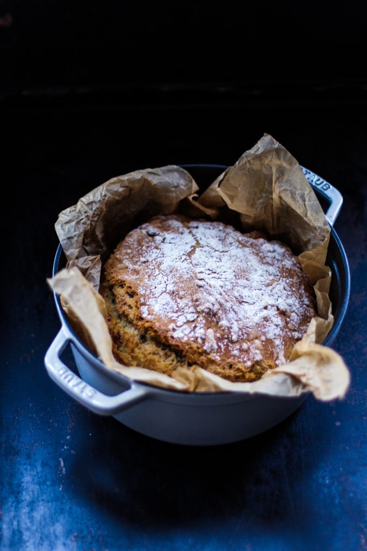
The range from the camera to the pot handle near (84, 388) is 700 mm.
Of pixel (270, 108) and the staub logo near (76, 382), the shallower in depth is the staub logo near (76, 382).
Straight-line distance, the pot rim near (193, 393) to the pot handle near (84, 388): 87 mm.
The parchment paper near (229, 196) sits 852 mm from the camera.
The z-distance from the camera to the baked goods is 765 mm.
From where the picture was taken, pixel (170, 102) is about 1081 mm away.
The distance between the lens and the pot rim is 690 mm.
